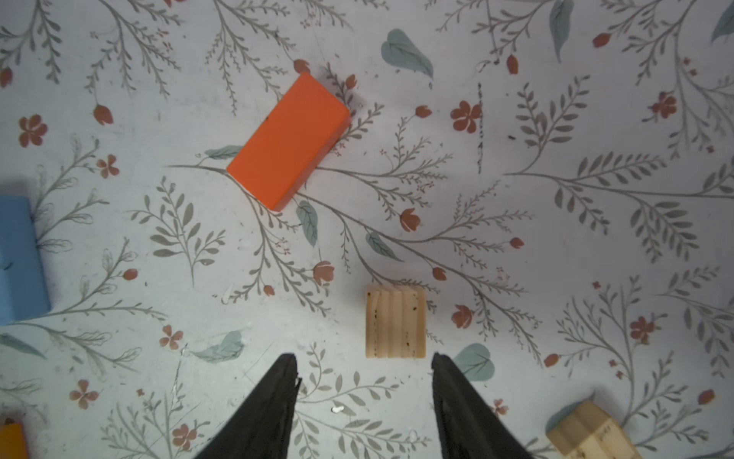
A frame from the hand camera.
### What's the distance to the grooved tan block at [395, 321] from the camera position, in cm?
Estimated at 12cm.

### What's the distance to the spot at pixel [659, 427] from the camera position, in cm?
Estimated at 14cm.

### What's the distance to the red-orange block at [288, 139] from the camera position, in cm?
Estimated at 13cm.

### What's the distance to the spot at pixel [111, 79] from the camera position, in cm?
Estimated at 14cm.

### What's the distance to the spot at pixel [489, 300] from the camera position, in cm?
Estimated at 14cm.

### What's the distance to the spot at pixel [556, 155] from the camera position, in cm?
Estimated at 14cm.

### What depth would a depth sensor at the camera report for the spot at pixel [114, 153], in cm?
Roughly 14cm.

